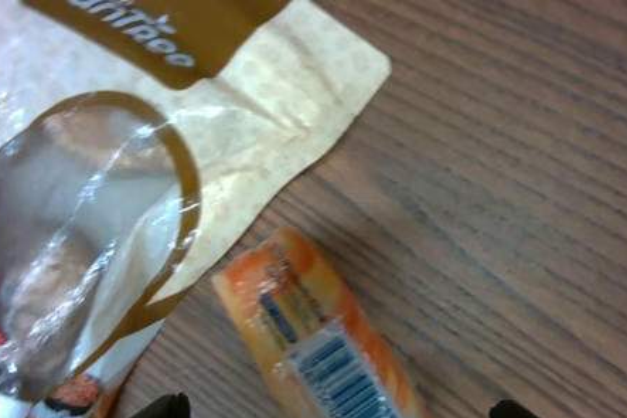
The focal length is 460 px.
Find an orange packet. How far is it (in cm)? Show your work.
Location: (338, 383)
Endpoints: (283, 406), (385, 343)
Apparent size = sqrt((385 - 283)**2 + (406 - 343)**2) = 120 px
Actual size ~ 2.9 cm
Depth = focal length * actual size / apparent size = 460 * 2.9 / 120 = 11.1 cm
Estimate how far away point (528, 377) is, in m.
0.16
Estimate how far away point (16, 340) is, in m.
0.13
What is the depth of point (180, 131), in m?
0.14
